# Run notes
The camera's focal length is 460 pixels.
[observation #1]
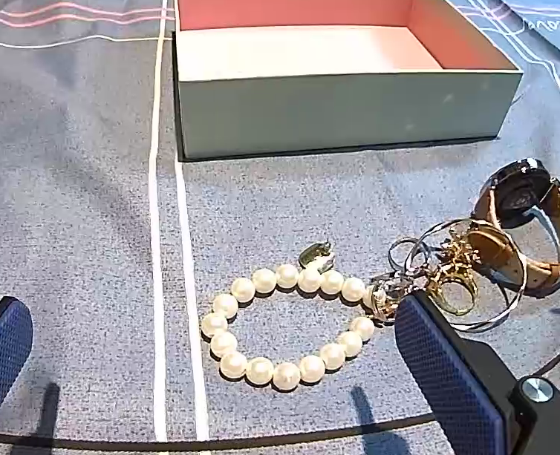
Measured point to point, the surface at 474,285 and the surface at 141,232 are 151 mm apart.
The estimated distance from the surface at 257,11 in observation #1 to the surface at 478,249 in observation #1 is 238 mm.
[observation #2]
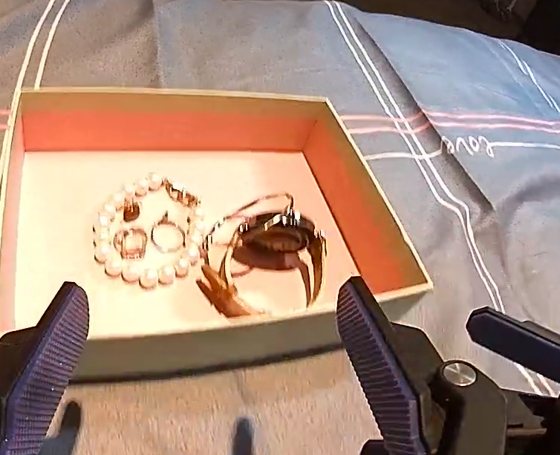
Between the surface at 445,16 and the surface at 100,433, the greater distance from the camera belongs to the surface at 445,16.
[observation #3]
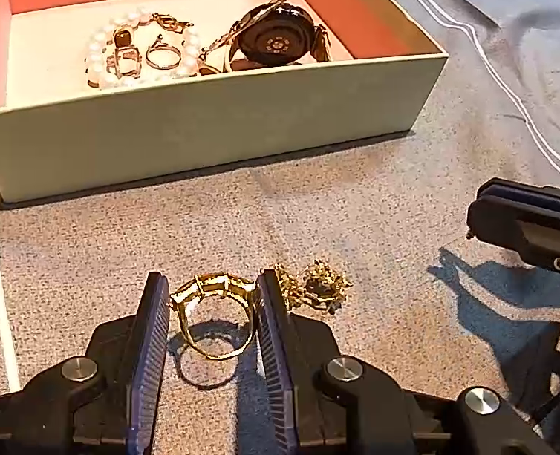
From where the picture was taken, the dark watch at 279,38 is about 213 mm away.
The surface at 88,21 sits 228 mm from the camera.
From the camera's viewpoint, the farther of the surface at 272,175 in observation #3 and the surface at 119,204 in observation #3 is the surface at 272,175 in observation #3.
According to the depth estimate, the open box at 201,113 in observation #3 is 157 mm from the camera.
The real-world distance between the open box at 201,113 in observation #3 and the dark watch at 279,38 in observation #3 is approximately 82 mm.
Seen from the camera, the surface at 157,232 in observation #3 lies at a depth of 163 mm.
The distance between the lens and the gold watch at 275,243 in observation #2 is 248 mm.
